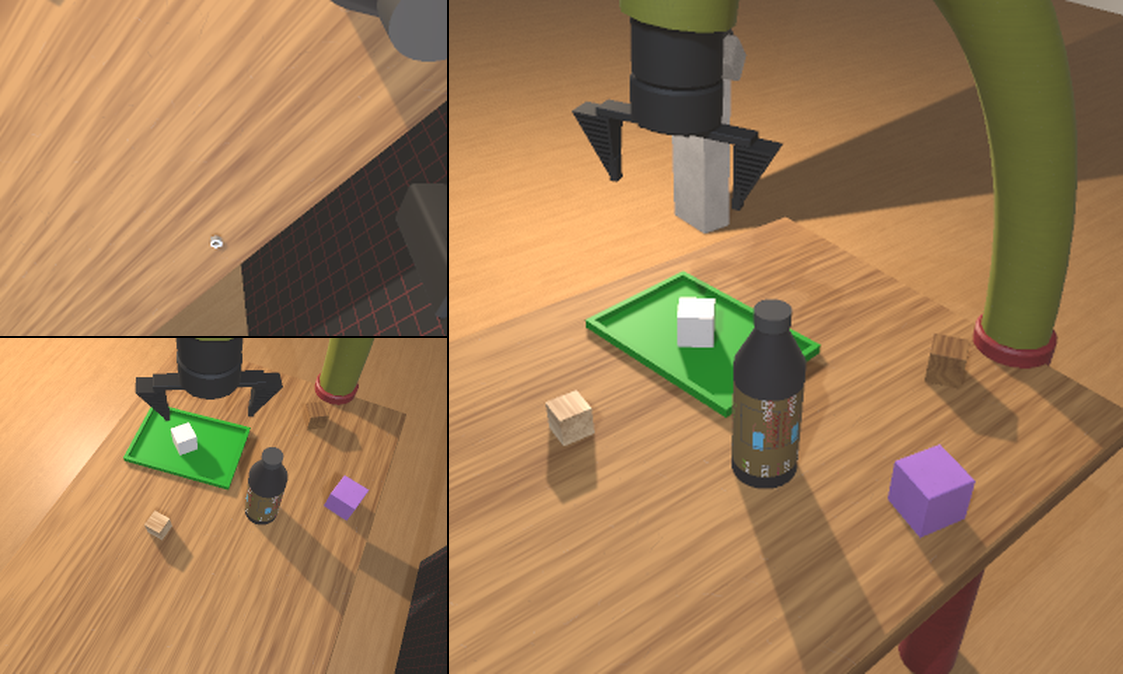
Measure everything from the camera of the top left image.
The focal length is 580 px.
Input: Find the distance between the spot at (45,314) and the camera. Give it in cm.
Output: Estimated at 60.5 cm.
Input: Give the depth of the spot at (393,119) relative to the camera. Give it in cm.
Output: 43.4 cm.
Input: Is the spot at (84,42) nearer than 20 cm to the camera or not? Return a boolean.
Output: false
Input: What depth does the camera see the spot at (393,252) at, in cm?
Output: 85.5 cm, roughly.
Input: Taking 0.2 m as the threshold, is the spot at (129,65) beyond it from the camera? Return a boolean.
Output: true
